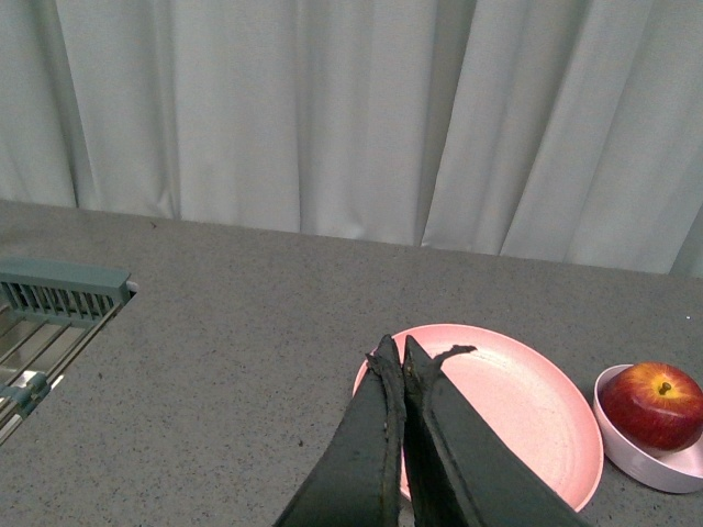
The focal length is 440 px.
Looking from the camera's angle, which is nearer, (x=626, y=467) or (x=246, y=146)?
(x=626, y=467)

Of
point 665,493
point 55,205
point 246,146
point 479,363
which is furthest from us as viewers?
point 55,205

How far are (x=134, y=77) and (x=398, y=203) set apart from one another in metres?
0.43

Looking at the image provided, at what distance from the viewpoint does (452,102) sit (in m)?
0.61

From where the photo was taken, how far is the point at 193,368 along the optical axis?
47.6cm

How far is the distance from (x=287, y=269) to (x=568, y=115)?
434 millimetres

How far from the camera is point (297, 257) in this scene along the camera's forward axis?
67.4 centimetres

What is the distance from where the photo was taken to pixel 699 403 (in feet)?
1.23

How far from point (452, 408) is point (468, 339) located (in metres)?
0.45

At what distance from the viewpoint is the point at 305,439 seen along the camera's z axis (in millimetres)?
406

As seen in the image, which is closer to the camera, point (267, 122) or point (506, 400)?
point (506, 400)

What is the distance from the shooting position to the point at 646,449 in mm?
391

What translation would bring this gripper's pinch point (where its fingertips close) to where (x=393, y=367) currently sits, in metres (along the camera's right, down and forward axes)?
(-0.002, 0.001, -0.016)

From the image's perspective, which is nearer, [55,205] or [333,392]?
[333,392]

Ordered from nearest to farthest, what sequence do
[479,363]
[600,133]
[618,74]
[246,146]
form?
1. [479,363]
2. [618,74]
3. [600,133]
4. [246,146]

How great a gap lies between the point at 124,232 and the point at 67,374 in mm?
318

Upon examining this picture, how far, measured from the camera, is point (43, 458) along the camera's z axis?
380mm

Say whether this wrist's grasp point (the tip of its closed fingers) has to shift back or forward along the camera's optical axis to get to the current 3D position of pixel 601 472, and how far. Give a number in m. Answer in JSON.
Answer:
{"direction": "forward", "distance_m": 0.258}

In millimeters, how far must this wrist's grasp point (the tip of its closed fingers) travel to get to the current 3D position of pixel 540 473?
359

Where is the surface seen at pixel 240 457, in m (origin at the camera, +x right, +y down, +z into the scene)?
(-0.098, 0.166, 0.388)

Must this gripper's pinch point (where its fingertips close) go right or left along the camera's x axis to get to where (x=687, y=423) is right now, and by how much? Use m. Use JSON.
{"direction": "right", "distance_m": 0.276}

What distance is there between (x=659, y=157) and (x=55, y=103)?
0.91 meters

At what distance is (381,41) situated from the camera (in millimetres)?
566

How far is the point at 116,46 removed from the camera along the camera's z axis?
611 millimetres

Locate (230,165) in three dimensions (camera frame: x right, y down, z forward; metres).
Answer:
(-0.190, -0.166, 0.691)

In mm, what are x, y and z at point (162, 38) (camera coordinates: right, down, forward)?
(-265, -324, 610)

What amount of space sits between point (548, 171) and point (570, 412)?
340 millimetres
